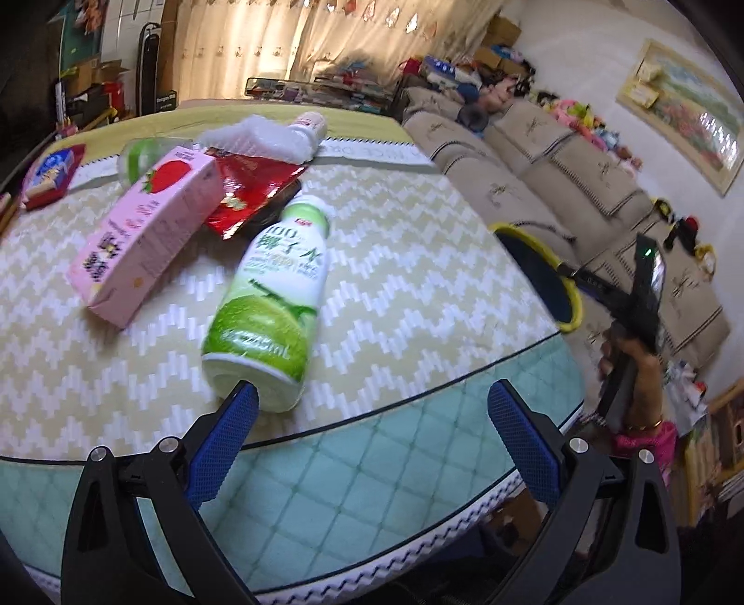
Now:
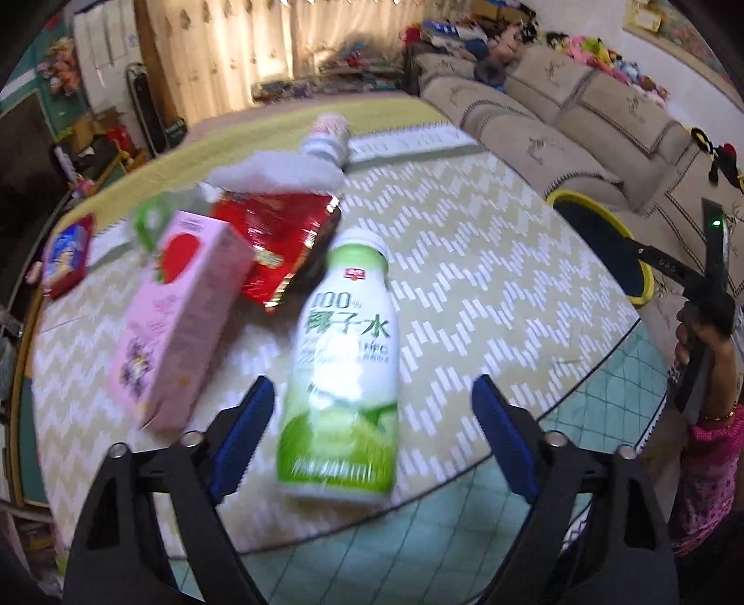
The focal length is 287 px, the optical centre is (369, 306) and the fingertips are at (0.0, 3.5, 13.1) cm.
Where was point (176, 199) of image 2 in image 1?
[167, 145]
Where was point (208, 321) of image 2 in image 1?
[175, 234]
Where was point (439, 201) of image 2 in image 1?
[386, 200]
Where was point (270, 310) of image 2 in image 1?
[226, 237]
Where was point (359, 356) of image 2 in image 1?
[294, 270]
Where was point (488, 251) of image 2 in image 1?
[419, 245]
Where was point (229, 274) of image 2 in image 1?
[202, 202]
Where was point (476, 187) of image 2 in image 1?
[422, 198]
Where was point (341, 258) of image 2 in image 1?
[294, 212]
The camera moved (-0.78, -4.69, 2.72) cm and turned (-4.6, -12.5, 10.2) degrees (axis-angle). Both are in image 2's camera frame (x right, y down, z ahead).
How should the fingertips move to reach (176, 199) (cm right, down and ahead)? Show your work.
Same point in image 1: (167, 145)
Lens distortion: too large to triangulate
Depth by eye: about 18.4 cm
Right of the camera: about -15.8 cm
Down from the camera: about -8.8 cm
Offset = (right, down, depth) - fingertips = (-15.8, -8.8, 18.4) - (0.0, 3.5, 13.1) = (-15.8, -12.3, 5.3) cm
Between the fingers? no
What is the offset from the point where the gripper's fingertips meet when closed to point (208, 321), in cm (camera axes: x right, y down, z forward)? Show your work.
Same point in image 1: (175, 234)
Lens distortion: too large to triangulate
Depth by eye: about 13.6 cm
Right of the camera: about -8.6 cm
Down from the camera: about 0.8 cm
Offset = (right, down, depth) - fingertips = (-8.6, 0.8, 13.6) - (0.0, 3.5, 13.1) = (-8.6, -2.7, 0.5) cm
Between the fingers? no
